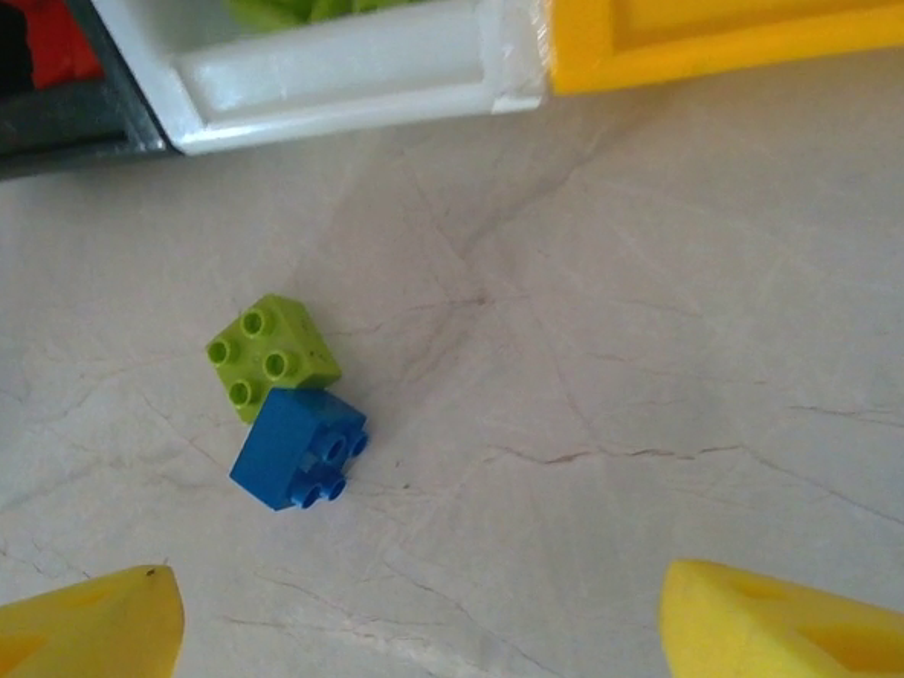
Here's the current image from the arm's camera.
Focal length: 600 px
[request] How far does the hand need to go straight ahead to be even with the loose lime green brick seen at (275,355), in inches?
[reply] 4.1 inches from the fingertips.
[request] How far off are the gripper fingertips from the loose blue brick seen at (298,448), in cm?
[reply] It's 8.8 centimetres.
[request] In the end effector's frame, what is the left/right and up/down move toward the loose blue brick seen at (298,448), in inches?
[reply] The in-plane displacement from the gripper axis to the loose blue brick seen at (298,448) amounts to 1.3 inches left and 1.0 inches down.
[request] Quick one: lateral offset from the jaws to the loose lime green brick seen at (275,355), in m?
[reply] For the loose lime green brick seen at (275,355): 0.044 metres left.
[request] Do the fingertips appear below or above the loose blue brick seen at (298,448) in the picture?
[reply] In the picture, the fingertips are below the loose blue brick seen at (298,448).
